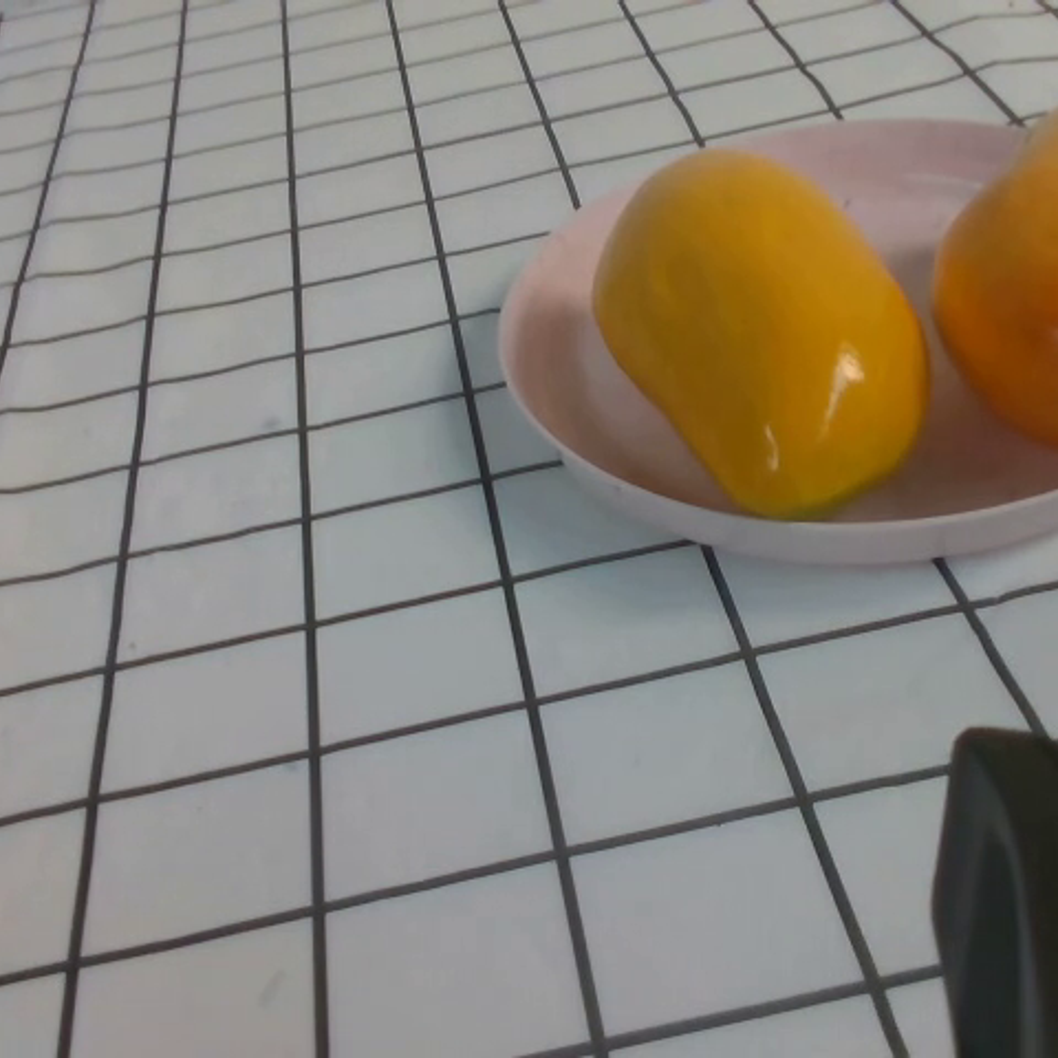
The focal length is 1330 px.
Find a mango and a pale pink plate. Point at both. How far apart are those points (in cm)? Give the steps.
Mango: pixel (750, 309), depth ≈ 29.1 cm
Pale pink plate: pixel (975, 490), depth ≈ 31.1 cm
Offset in the image plane ≈ 6.8 cm
Depth offset = 31.1 − 29.1 = 2.0 cm
Total distance = √(offset in the image plane² + depth offset²) = √(6.8² + 2.0²) = 7.1 cm
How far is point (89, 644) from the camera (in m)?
0.331
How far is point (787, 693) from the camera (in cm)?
28.3
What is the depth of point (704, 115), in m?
0.481
